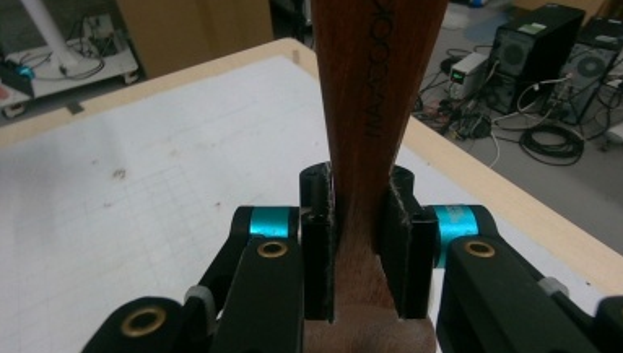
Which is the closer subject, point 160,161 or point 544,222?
point 544,222

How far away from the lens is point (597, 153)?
53.97 inches

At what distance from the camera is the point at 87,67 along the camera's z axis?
6.683 feet

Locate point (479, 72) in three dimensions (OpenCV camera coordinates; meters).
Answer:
(0.772, -0.480, 1.616)

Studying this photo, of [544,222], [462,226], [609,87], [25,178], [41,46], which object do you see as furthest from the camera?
[41,46]

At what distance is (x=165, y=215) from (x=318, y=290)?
376mm

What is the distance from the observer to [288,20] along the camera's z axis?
2433 millimetres

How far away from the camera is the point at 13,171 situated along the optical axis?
0.490 meters

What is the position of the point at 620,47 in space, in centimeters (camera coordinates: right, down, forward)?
(114.7, -47.7, 129.1)

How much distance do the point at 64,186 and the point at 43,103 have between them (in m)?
1.907

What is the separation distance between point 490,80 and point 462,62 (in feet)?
0.511

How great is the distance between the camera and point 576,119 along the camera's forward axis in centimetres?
147.7

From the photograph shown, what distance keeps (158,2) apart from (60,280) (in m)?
1.782

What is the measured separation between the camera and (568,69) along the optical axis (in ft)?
4.568

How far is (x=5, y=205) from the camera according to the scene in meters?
0.442

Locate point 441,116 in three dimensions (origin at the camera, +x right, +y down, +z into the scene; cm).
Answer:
(59.6, -27.5, 161.0)

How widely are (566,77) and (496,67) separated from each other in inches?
10.44

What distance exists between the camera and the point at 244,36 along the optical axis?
2.052 metres

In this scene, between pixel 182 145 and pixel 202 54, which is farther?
pixel 202 54

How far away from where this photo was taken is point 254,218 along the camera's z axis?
0.274 ft

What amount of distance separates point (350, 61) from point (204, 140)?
1.565 feet

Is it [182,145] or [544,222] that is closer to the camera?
[544,222]

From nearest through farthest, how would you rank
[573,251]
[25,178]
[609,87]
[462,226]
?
[462,226]
[573,251]
[25,178]
[609,87]
